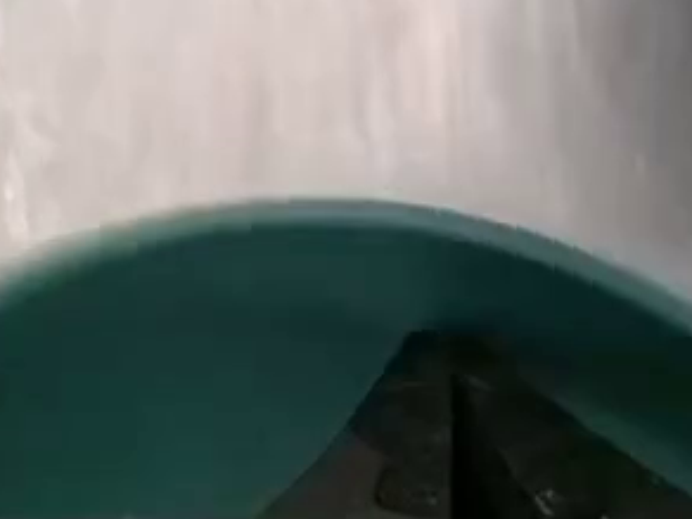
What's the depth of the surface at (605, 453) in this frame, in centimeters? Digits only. 7.0
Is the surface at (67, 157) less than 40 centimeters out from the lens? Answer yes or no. Yes
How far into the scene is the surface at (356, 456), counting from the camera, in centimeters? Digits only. 7.1
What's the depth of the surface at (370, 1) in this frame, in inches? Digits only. 6.7
